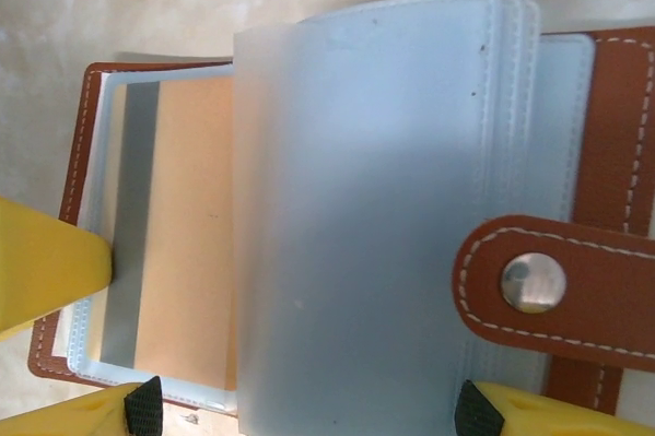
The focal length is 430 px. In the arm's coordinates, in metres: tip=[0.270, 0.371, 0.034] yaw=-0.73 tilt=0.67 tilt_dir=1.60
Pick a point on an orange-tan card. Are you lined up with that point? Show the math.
Orange-tan card: at (185, 226)
Going straight down, the gripper lands at: (320, 396)
Offset right in the image ≈ -0.043 m
Offset up in the image ≈ 0.041 m
Image right, in the arm's axes = (cos(yaw), sin(yaw)) = (cos(-0.73), sin(-0.73)) = (0.745, -0.667)
Image up, in the arm's axes = (-sin(yaw), cos(yaw)) = (0.667, 0.745)
Move = offset right * image right + offset up * image up = -0.043 * (0.745, -0.667) + 0.041 * (0.667, 0.745) = (-0.005, 0.059) m
Goal = tip + move = (0.270, 0.371) + (-0.005, 0.059) = (0.265, 0.430) m
Length of the move = sqrt((-0.005)^2 + 0.059^2) = 0.059 m
Lined up (within 0.02 m)? 0.059 >= 0.02, so no
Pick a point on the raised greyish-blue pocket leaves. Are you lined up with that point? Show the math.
Raised greyish-blue pocket leaves: at (360, 215)
Going straight down, the gripper lands at: (320, 396)
Offset right in the image ≈ 0.010 m
Offset up in the image ≈ 0.041 m
Image right, in the arm's axes = (cos(yaw), sin(yaw)) = (cos(-0.73), sin(-0.73)) = (0.745, -0.667)
Image up, in the arm's axes = (-sin(yaw), cos(yaw)) = (0.667, 0.745)
Move = offset right * image right + offset up * image up = 0.010 * (0.745, -0.667) + 0.041 * (0.667, 0.745) = (0.035, 0.024) m
Goal = tip + move = (0.270, 0.371) + (0.035, 0.024) = (0.305, 0.395) m
Length of the move = sqrt(0.035^2 + 0.024^2) = 0.042 m
Lined up (within 0.02 m)? 0.042 >= 0.02, so no
